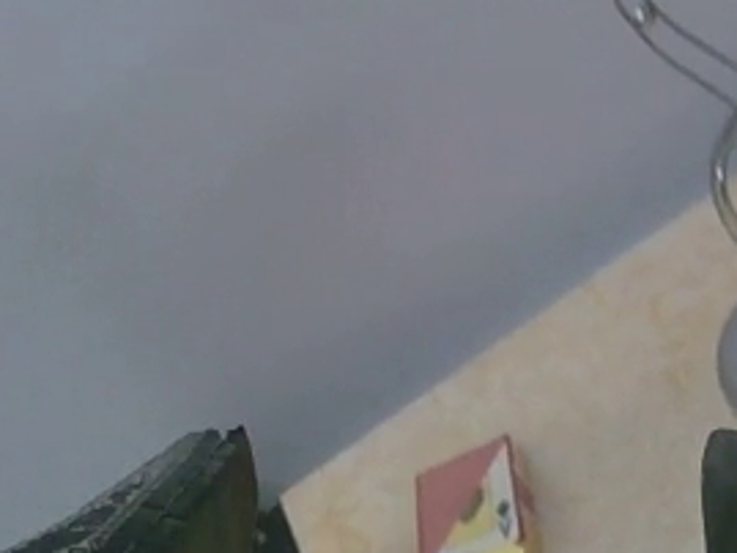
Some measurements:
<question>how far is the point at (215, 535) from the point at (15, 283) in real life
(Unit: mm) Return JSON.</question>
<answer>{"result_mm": 681}</answer>
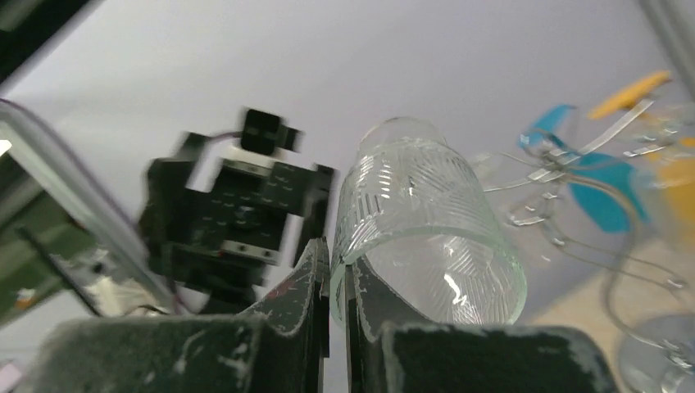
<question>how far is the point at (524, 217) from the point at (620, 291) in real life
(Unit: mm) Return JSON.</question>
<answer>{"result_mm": 190}</answer>
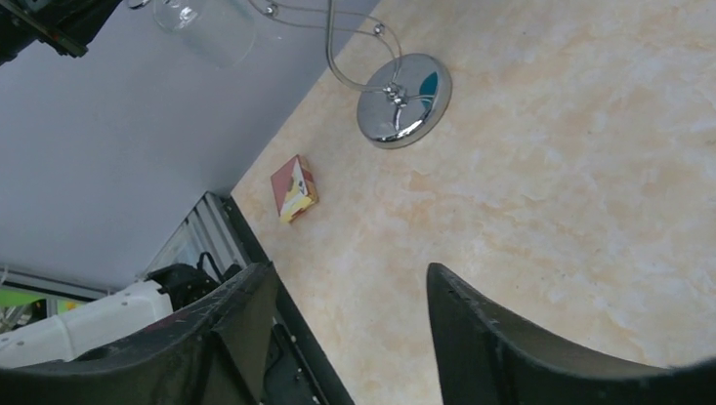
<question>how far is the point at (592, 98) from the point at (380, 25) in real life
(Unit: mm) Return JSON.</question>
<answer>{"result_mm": 372}</answer>
